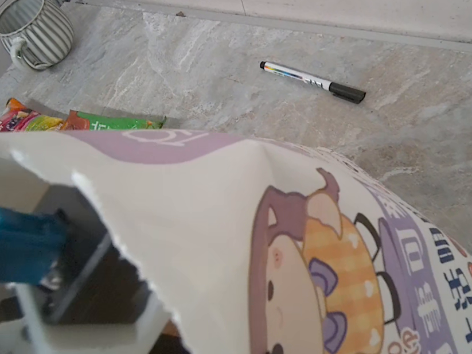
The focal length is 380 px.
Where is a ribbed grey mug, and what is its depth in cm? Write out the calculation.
Location: (35, 28)
Edge pixels: (15, 0), (55, 63)
Size in pixels = √((55 - 15)² + (63 - 0)²) = 75 px
Physical size ≈ 12.1 cm
Depth = focal length · physical size / size in pixels = 380 · 12.1 / 75 = 61.3 cm
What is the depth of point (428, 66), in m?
0.44
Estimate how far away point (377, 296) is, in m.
0.14
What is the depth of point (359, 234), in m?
0.14
